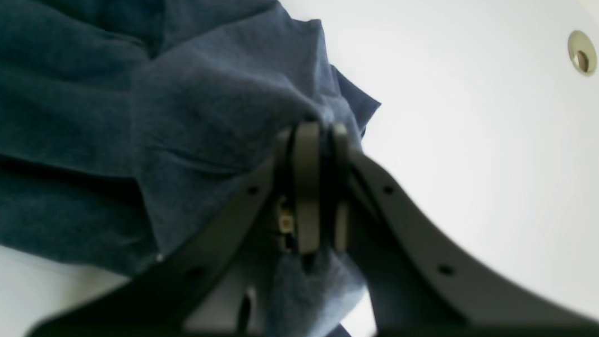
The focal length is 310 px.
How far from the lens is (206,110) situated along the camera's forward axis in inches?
4.98

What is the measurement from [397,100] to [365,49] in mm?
54

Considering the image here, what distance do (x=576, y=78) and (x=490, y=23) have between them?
174mm

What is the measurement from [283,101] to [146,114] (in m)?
0.058

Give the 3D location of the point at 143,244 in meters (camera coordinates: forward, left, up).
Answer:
(0.166, 0.080, -0.039)

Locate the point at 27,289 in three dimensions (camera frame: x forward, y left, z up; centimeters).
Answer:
(17.9, 14.9, -6.6)

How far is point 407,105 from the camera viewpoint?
280 millimetres

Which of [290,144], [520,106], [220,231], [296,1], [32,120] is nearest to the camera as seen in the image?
[220,231]

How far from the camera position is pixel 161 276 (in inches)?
2.31

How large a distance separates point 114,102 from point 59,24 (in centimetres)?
4.8

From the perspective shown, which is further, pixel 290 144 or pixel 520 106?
pixel 520 106

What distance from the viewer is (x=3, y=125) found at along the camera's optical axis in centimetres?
15.3

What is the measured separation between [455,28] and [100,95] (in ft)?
1.050

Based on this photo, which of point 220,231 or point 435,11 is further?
point 435,11

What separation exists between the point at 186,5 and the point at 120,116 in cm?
7.1

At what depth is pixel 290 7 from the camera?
0.243 metres

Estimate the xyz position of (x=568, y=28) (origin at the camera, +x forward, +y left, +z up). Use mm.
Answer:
(385, -366, 190)

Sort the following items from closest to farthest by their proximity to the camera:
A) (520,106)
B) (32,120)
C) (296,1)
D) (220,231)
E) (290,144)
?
(220,231) → (290,144) → (32,120) → (296,1) → (520,106)

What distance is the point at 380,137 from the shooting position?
0.267 m

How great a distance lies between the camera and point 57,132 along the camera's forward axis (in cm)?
15.7

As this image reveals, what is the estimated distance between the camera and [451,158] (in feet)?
0.968

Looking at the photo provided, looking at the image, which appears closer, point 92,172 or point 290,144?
point 290,144

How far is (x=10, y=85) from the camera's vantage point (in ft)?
0.504
